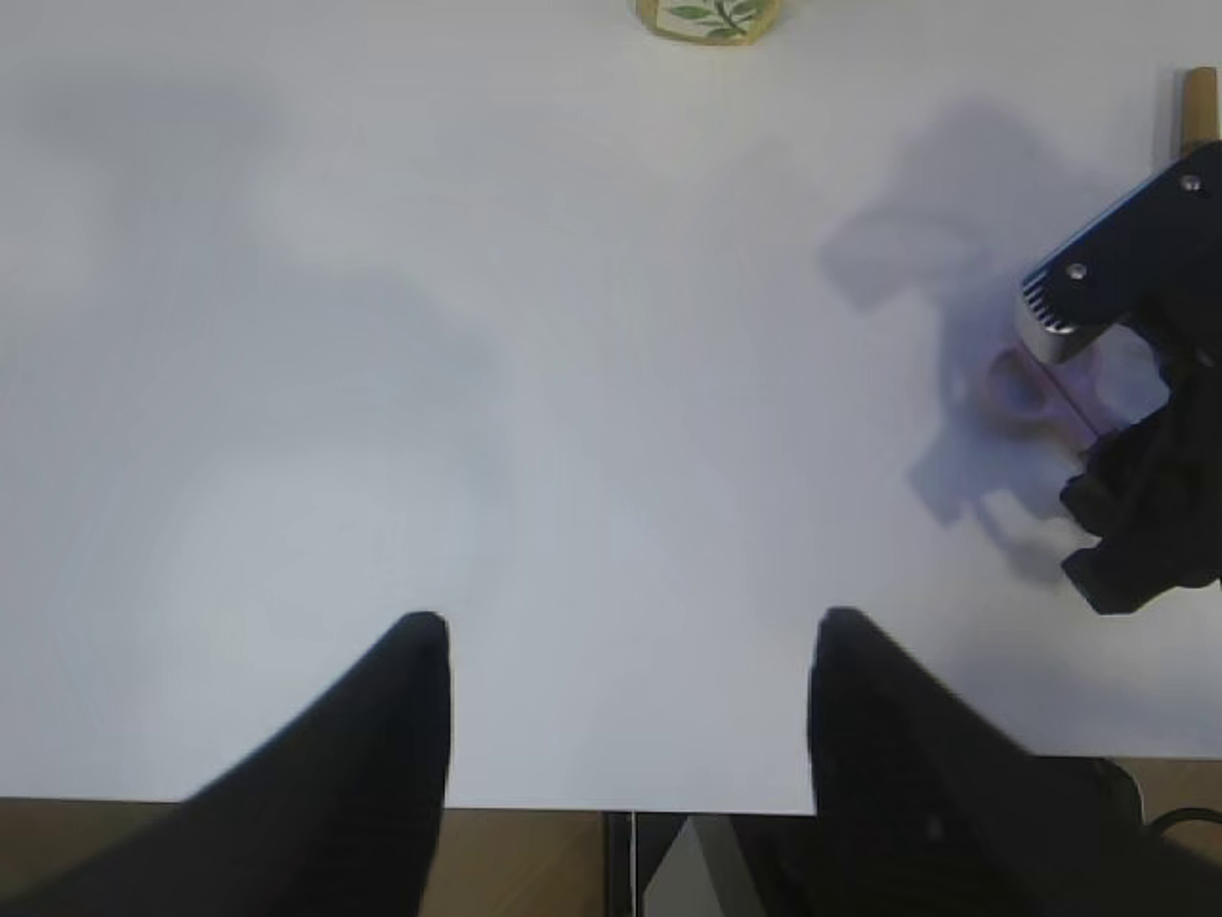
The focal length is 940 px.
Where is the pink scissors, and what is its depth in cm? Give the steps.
Position in the image: (1062, 402)
Opposite edges: (993, 359), (1112, 412)
Size in the image = √((1112 - 993)² + (412 - 359)²) = 130 px
Real size ≈ 5.2 cm
Distance from the camera = focal length × real size / size in the image = 940 × 5.2 / 130 = 37.6 cm
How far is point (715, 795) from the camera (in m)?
0.374
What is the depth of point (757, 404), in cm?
38.6
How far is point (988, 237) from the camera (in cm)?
39.3
